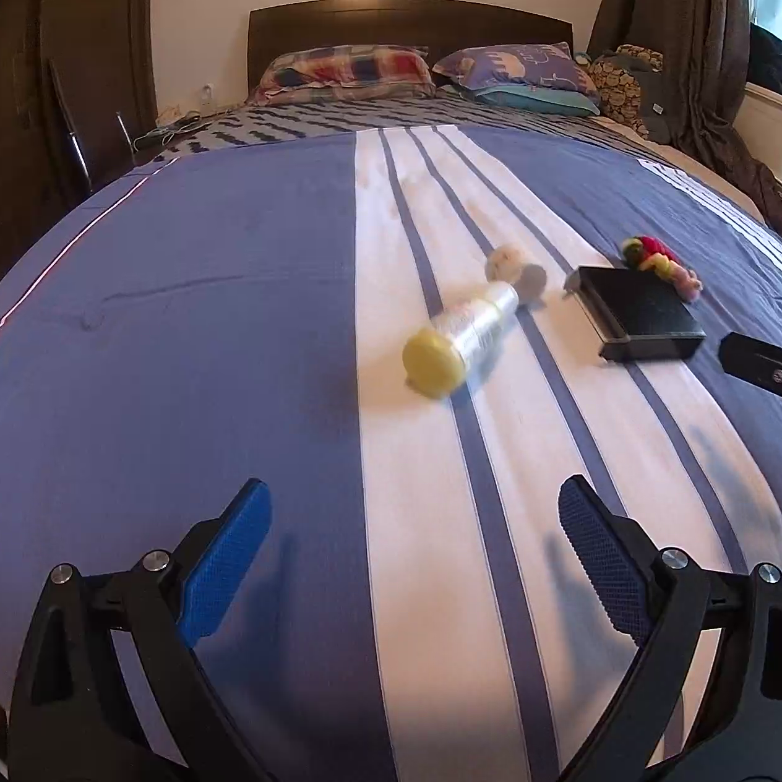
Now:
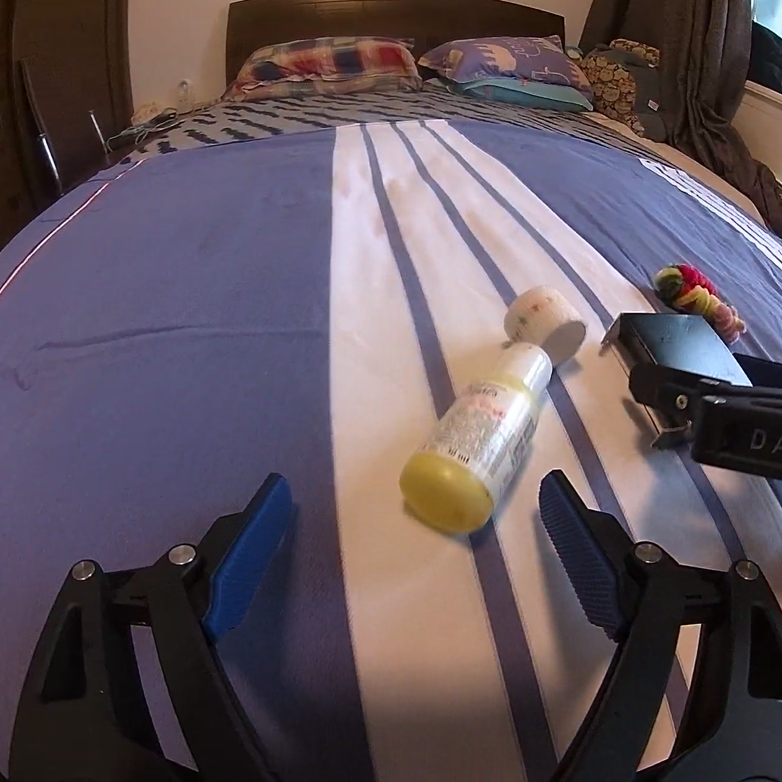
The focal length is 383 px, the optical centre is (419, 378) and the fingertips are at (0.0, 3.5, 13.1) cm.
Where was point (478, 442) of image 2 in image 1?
[456, 327]
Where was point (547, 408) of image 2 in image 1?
[516, 329]
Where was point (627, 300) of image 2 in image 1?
[592, 262]
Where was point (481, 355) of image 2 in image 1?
[466, 289]
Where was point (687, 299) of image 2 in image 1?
[647, 264]
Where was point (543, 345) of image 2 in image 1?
[513, 284]
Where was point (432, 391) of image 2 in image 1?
[430, 313]
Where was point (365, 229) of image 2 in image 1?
[382, 213]
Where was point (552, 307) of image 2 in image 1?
[518, 256]
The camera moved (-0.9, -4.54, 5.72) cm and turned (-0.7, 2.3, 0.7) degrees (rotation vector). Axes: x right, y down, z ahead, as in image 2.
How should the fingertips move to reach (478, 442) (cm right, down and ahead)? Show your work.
In image 1: (456, 327)
Lens distortion: small
Without the rotation = (456, 327) rotated by (0.7, -2.3, -0.7) degrees = (440, 322)
Disparity in y = 322 - 442 = -120 px
Pixels from centre = 322 - 378 = -56 px
Depth = (focal length * move down - pixels from centre * move ahead) / disparity = (383 * (-4.54) - (-56) * 5.72) / (-120) = (-1738.82 - (-320.32)) / (-120) = -1418.5 / (-120) = 11.8 cm
Right of the camera = (x - centre x) * depth / focal length = (478 - 419) * 11.8 / 383 = 1.8 cm
Down from the camera = (y - centre y) * depth / focal length = (442 - 378) * 11.8 / 383 = 2.0 cm
Offset = (right, down, depth) - fingertips = (1.8, 2.0, 11.8) - (0.0, 3.5, 13.1) = (1.8, -1.5, -1.3) cm
If I closed now, would that point be between the fingertips? maybe
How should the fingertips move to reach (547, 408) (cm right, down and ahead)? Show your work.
In image 1: (516, 329)
Lens distortion: small
Without the rotation = (516, 329) rotated by (0.7, -2.3, -0.7) degrees = (499, 324)
Disparity in y = 324 - 408 = -84 px
Pixels from centre = 324 - 378 = -54 px
Depth = (focal length * move down - pixels from centre * move ahead) / disparity = (383 * (-4.54) - (-54) * 5.72) / (-84) = (-1738.82 - (-308.88)) / (-84) = -1429.94 / (-84) = 17.0 cm
Right of the camera ~ 5.9 cm
Down from the camera ~ 1.4 cm
Offset = (right, down, depth) - fingertips = (5.9, 1.4, 17.0) - (0.0, 3.5, 13.1) = (5.9, -2.1, 3.9) cm
If I closed now, would that point be between the fingertips? no
